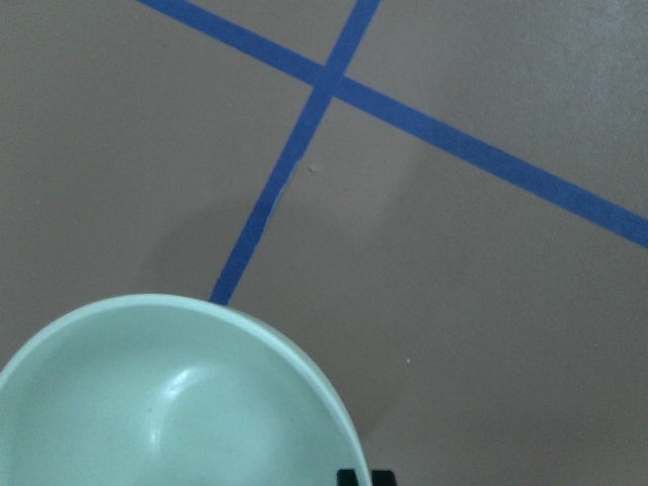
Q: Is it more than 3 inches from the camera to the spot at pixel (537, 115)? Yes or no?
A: Yes.
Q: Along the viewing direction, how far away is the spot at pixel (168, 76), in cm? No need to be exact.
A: I'd say 22 centimeters.
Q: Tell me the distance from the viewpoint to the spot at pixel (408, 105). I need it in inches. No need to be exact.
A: I'd estimate 8 inches.
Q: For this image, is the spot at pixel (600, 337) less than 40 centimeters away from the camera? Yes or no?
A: Yes.
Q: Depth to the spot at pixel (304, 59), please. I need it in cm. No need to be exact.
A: Estimated at 21 centimeters.
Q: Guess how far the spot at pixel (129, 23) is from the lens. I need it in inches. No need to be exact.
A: About 9 inches.
